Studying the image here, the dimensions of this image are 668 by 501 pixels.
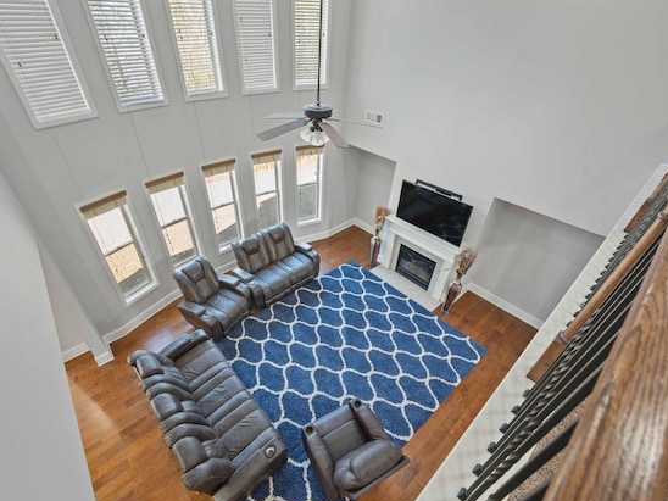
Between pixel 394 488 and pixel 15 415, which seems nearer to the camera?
pixel 15 415

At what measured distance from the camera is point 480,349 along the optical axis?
17.7 ft

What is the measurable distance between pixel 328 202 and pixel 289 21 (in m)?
3.40

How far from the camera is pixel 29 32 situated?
3097 mm

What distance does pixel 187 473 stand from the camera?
278cm

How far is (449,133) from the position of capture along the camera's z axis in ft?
17.1

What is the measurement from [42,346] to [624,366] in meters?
3.01

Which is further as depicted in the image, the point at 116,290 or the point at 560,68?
the point at 116,290

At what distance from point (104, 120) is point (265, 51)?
2.58 m

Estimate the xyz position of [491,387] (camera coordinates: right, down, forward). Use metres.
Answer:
(2.23, 1.95, 4.84)

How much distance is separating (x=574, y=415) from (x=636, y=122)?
3.95 metres

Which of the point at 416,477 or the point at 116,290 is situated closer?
the point at 416,477

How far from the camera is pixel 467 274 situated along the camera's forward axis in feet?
20.5

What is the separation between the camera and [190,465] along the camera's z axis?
285 cm

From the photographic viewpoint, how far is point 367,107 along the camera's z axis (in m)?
6.07

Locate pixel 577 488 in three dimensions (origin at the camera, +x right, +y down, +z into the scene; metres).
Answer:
(0.27, 0.27, 0.39)

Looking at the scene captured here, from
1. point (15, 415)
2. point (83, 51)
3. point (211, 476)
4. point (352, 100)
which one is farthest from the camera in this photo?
point (352, 100)

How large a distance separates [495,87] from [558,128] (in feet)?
3.18

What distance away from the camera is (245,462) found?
3207 mm

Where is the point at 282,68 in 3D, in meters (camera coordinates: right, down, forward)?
(-0.86, -2.95, 5.27)

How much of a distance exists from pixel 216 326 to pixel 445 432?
342 centimetres

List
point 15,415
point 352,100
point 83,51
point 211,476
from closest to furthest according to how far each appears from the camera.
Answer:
1. point 15,415
2. point 211,476
3. point 83,51
4. point 352,100

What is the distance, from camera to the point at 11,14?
2.95 metres
